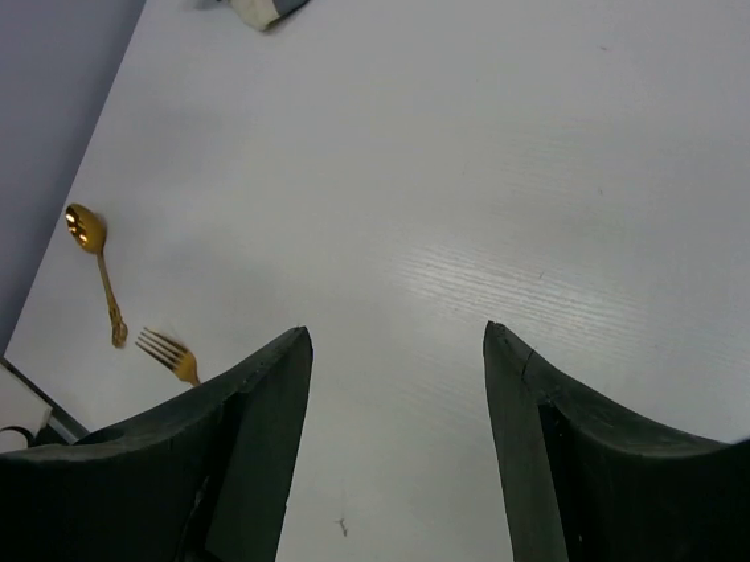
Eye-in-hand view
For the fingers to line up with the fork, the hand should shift 241 mm to the left.
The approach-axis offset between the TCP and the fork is 187 mm.
